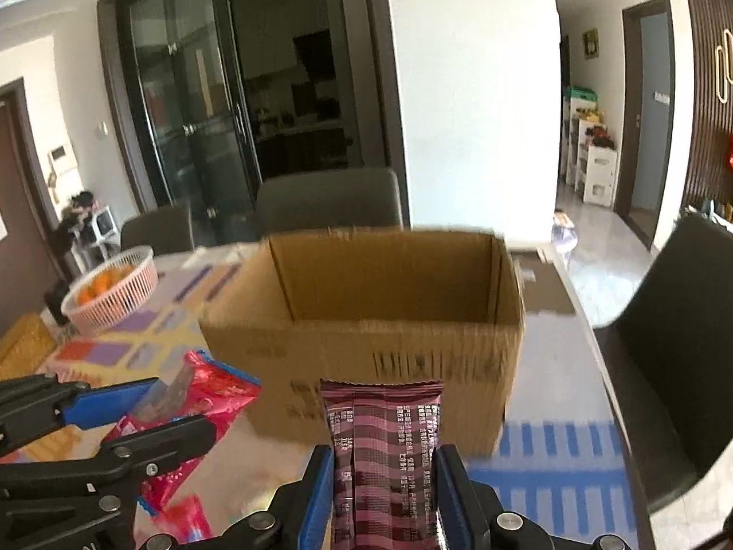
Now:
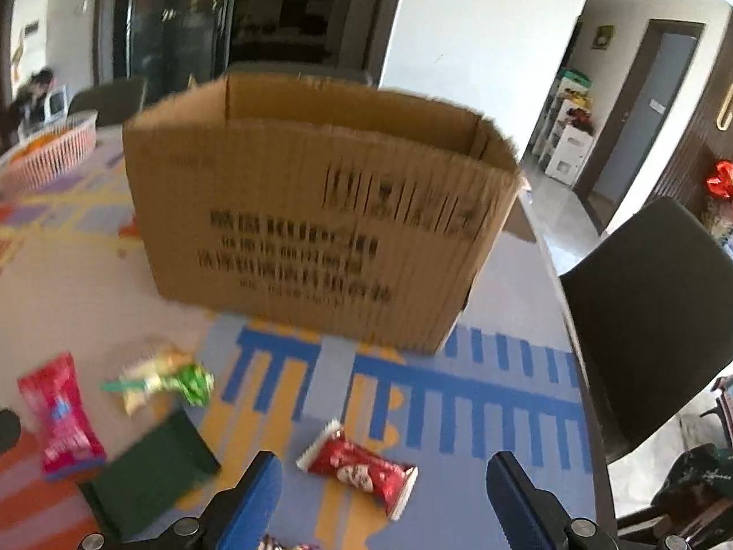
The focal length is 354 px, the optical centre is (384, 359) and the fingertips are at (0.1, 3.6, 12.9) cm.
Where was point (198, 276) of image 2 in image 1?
[289, 423]
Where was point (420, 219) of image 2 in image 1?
[451, 375]
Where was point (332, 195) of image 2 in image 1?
[382, 369]
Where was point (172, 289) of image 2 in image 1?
[269, 432]
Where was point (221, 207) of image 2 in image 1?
[298, 380]
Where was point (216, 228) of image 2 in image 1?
[298, 393]
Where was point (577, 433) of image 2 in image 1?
[621, 496]
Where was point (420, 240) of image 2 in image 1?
[455, 388]
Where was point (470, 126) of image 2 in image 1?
[485, 246]
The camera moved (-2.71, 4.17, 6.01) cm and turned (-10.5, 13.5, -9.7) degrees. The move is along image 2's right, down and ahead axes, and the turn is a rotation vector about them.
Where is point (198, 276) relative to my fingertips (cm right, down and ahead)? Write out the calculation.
Match in image 1: (289, 423)
Lens distortion: too large to triangulate
Depth by eye ~ 22.0 cm
Right of the camera ~ -13.1 cm
Down from the camera ~ -5.8 cm
From the fingertips = (right, down, depth) - fingertips = (-13.1, -5.8, 22.0) - (0.1, 3.6, 12.9) = (-13.2, -9.4, 9.1) cm
Between the fingers? no
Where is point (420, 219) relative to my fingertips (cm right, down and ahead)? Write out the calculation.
Match in image 1: (451, 375)
Lens distortion: too large to triangulate
Depth by eye ~ 16.7 cm
Right of the camera ~ 1.8 cm
Down from the camera ~ -7.0 cm
From the fingertips = (right, down, depth) - fingertips = (1.8, -7.0, 16.7) - (0.1, 3.6, 12.9) = (1.7, -10.6, 3.8) cm
Between the fingers? no
